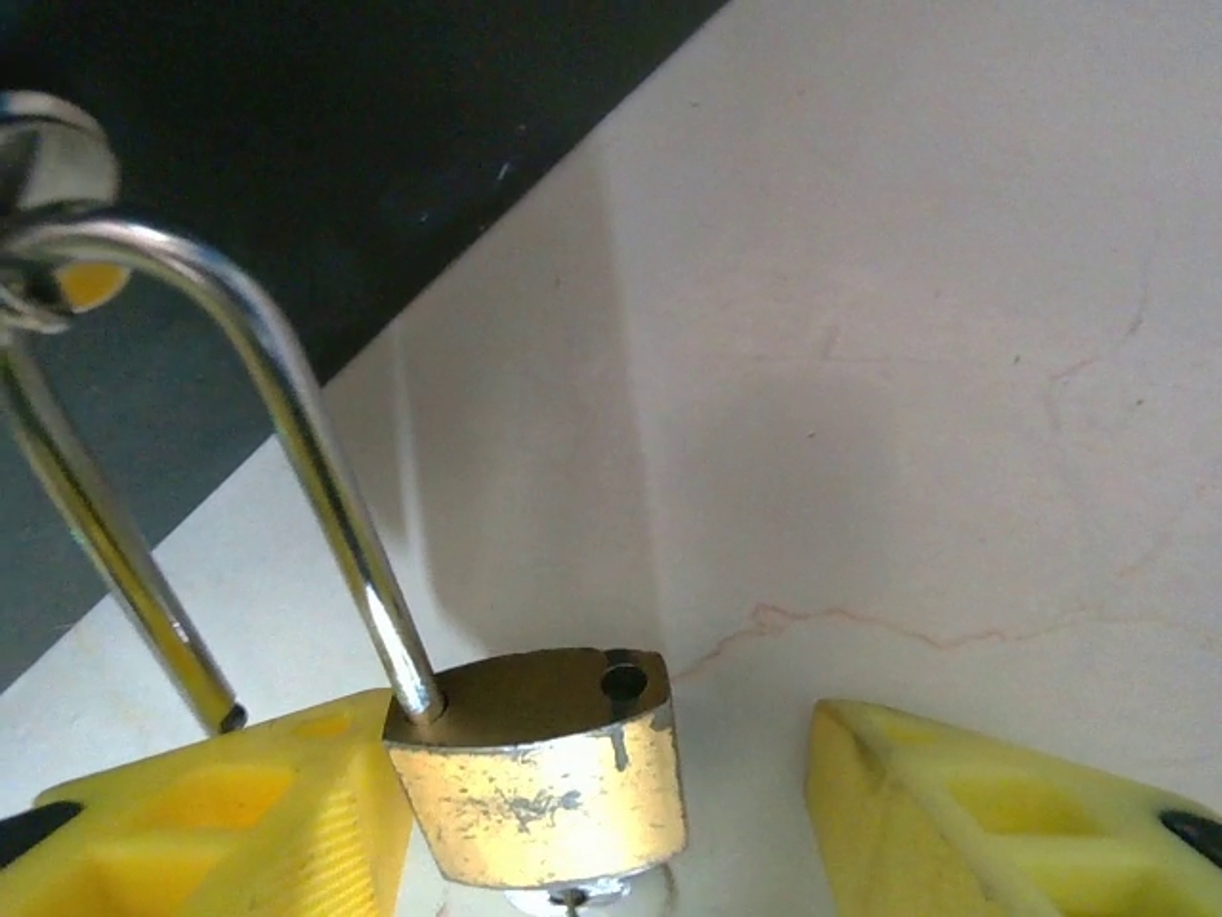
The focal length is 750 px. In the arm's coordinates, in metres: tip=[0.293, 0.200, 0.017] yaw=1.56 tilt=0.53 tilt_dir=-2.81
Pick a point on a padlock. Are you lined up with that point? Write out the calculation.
Padlock: pixel (537, 759)
Spot straight below the gripper: (618, 726)
Offset right in the image: about -0.004 m
Offset up in the image: about 0.003 m
Image right, in the arm's axes = (cos(yaw), sin(yaw)) = (cos(1.56), sin(1.56)) = (0.011, 1.000)
Image up, in the arm's axes = (-sin(yaw), cos(yaw)) = (-1.000, 0.011)
Move = offset right * image right + offset up * image up = -0.004 * (0.011, 1.000) + 0.003 * (-1.000, 0.011) = (-0.003, -0.004) m
Target = tip + move = (0.293, 0.200) + (-0.003, -0.004) = (0.290, 0.196) m
Distance to move = sqrt((-0.003)^2 + (-0.004)^2) = 0.005 m
Lined up (within 0.02 m)? 0.005 < 0.02, so yes
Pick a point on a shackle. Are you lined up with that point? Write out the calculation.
Shackle: pixel (62, 220)
Spot straight below the gripper: (618, 726)
Offset right in the image: about -0.030 m
Offset up in the image: about 0.049 m
Image right, in the arm's axes = (cos(yaw), sin(yaw)) = (cos(1.56), sin(1.56)) = (0.011, 1.000)
Image up, in the arm's axes = (-sin(yaw), cos(yaw)) = (-1.000, 0.011)
Move = offset right * image right + offset up * image up = -0.030 * (0.011, 1.000) + 0.049 * (-1.000, 0.011) = (-0.049, -0.029) m
Target = tip + move = (0.293, 0.200) + (-0.049, -0.029) = (0.244, 0.171) m
Distance to move = sqrt((-0.049)^2 + (-0.029)^2) = 0.057 m
Lined up (within 0.02 m)? 0.057 >= 0.02, so no
